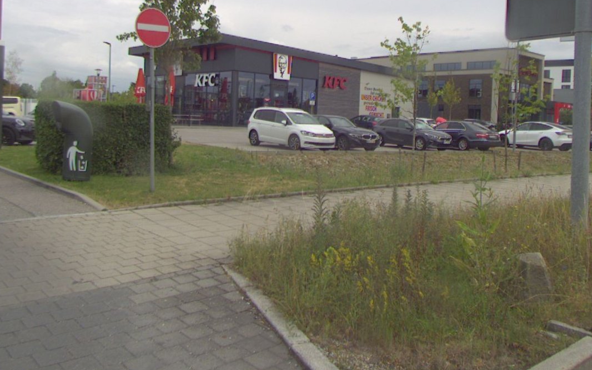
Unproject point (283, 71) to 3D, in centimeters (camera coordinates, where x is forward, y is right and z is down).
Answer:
(4290, -99, -862)

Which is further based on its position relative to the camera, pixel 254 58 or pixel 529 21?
pixel 254 58

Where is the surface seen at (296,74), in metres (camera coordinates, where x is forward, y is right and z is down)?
(44.38, 0.03, -8.64)

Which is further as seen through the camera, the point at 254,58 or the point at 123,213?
the point at 254,58

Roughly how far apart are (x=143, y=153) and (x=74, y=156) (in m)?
1.96

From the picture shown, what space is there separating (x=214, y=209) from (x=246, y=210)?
0.46m

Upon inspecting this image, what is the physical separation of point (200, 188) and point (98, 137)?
9.77 feet

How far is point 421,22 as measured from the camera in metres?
17.6

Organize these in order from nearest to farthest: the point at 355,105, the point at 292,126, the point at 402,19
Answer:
the point at 402,19, the point at 292,126, the point at 355,105

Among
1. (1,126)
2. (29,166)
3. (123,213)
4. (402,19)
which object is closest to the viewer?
(123,213)

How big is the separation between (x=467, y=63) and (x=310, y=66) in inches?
1180

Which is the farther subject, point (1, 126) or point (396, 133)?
point (396, 133)

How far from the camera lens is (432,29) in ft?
57.9

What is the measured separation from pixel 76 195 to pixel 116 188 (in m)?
0.91

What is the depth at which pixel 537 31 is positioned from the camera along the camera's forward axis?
827 cm

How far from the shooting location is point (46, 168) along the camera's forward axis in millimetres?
10841

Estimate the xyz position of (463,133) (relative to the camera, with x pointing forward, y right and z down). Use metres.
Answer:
(27.62, 8.33, -2.52)

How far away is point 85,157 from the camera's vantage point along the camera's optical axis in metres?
9.63

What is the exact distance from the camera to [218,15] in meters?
12.1

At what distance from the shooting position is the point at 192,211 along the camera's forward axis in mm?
7587

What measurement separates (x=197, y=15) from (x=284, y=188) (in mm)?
6027

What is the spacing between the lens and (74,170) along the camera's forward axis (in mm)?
9617

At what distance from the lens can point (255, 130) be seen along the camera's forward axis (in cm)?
2377
